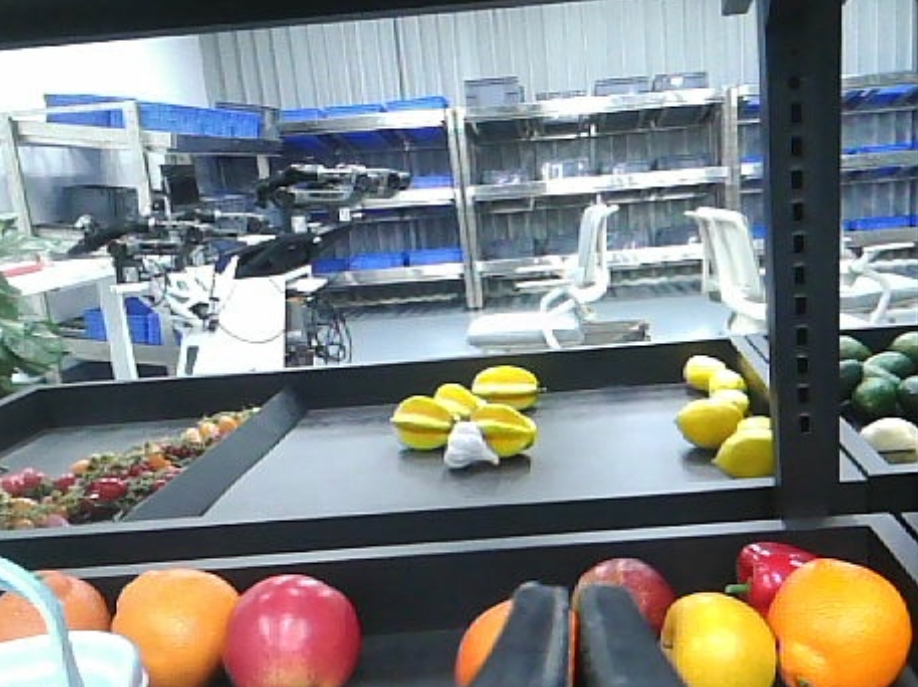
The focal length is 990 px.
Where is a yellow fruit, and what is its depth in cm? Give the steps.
Pixel: (420, 420)
Endpoints: (409, 447), (433, 400)
Apparent span = √((433 - 409)² + (447 - 400)²) = 53 px
True span ≈ 7.1 cm
Depth = focal length × true span / apparent span = 990 × 7.1 / 53 = 132.6 cm
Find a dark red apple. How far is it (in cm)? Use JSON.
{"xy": [647, 577], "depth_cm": 74.8}
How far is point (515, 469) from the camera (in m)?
1.232
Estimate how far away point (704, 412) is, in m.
1.230
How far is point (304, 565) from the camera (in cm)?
81.6
